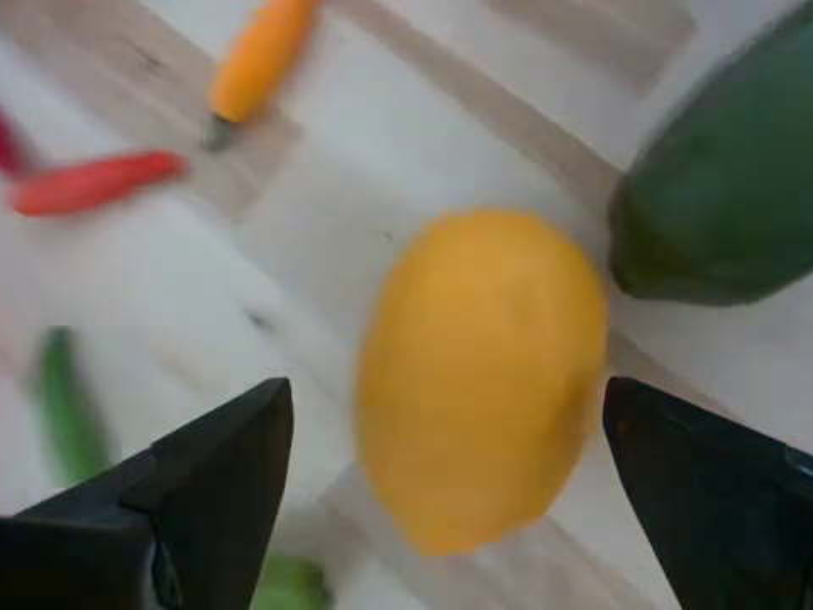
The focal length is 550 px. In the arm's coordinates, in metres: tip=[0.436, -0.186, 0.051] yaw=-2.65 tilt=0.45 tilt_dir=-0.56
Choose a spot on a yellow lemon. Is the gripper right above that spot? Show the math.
Yellow lemon: pixel (481, 377)
Going straight down, the gripper lands at: (453, 401)
Error right in the image ≈ 0.006 m
Error up in the image ≈ 0.006 m
Image right, in the arm's axes = (cos(yaw), sin(yaw)) = (cos(-2.65), sin(-2.65)) = (-0.882, -0.472)
Image up, in the arm's axes = (-sin(yaw), cos(yaw)) = (0.472, -0.882)
Move = error right * image right + error up * image up = 0.006 * (-0.882, -0.472) + 0.006 * (0.472, -0.882) = (-0.002, -0.008) m
New position = tip + move = (0.436, -0.186) + (-0.002, -0.008) = (0.434, -0.194) m
Length of the move = sqrt((-0.002)^2 + (-0.008)^2) = 0.008 m
Lined up (within 0.02 m)? 0.008 < 0.02, so yes
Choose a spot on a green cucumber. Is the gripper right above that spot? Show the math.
Green cucumber: pixel (783, 161)
Going straight down, the gripper lands at: (453, 401)
Error right in the image ≈ 0.064 m
Error up in the image ≈ 0.047 m
Image right, in the arm's axes = (cos(yaw), sin(yaw)) = (cos(-2.65), sin(-2.65)) = (-0.882, -0.472)
Image up, in the arm's axes = (-sin(yaw), cos(yaw)) = (0.472, -0.882)
Move = error right * image right + error up * image up = 0.064 * (-0.882, -0.472) + 0.047 * (0.472, -0.882) = (-0.034, -0.072) m
New position = tip + move = (0.436, -0.186) + (-0.034, -0.072) = (0.402, -0.258) m
Length of the move = sqrt((-0.034)^2 + (-0.072)^2) = 0.080 m
Lined up (within 0.02 m)? 0.080 >= 0.02, so no
